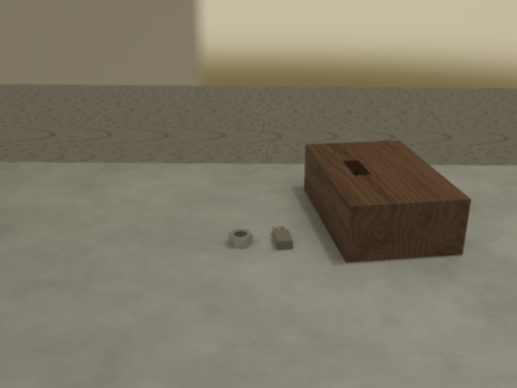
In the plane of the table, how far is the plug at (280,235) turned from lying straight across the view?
82 degrees

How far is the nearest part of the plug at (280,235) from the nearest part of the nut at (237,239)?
19 mm

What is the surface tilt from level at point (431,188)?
0 degrees

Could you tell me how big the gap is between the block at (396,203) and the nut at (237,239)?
74 mm

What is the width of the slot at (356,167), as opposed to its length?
17 mm

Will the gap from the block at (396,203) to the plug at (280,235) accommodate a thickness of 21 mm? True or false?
True

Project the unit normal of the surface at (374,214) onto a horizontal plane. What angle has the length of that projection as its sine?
90 degrees

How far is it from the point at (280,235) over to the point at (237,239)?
40 mm

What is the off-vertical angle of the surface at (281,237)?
88 degrees

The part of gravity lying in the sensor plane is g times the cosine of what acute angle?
22 degrees

